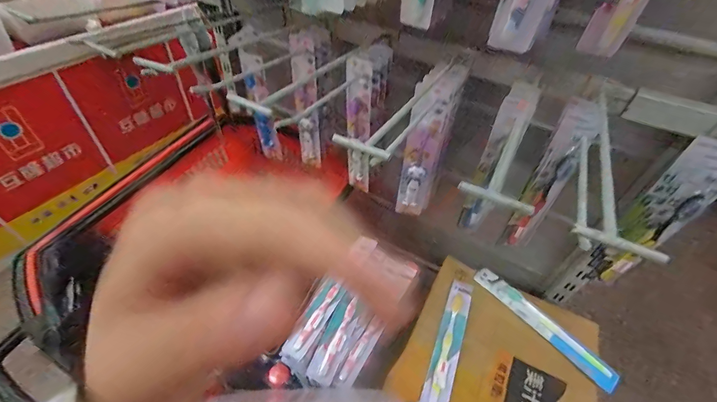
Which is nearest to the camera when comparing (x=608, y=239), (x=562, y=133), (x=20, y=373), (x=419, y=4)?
(x=608, y=239)

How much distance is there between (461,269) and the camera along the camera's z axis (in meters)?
0.618

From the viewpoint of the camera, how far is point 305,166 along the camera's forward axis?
610 mm

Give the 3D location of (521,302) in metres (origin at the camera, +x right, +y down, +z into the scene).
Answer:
(0.286, 0.178, 0.574)

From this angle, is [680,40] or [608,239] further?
[680,40]

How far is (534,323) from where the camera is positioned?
54.3 centimetres

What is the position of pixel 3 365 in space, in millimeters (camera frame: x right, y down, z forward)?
(-483, 224, 438)

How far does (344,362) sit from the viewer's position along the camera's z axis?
1.534 ft

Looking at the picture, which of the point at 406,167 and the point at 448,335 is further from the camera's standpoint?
the point at 448,335

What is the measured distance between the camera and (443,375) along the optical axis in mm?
471

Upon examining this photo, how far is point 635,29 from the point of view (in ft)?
1.145

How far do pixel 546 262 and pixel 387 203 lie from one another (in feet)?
1.046

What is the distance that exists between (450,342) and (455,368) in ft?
0.123

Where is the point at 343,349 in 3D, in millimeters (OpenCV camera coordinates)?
(-21, 213, 465)

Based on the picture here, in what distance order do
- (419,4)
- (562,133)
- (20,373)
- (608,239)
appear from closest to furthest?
(608,239)
(419,4)
(562,133)
(20,373)

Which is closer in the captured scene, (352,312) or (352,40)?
(352,40)

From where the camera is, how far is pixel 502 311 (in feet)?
1.806

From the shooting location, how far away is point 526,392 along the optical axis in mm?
470

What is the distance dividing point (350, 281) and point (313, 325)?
0.091 m

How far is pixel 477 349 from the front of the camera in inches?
20.18

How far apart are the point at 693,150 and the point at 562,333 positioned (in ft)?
1.071

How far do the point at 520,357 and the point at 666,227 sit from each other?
0.874ft

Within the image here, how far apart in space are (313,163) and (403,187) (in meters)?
0.199
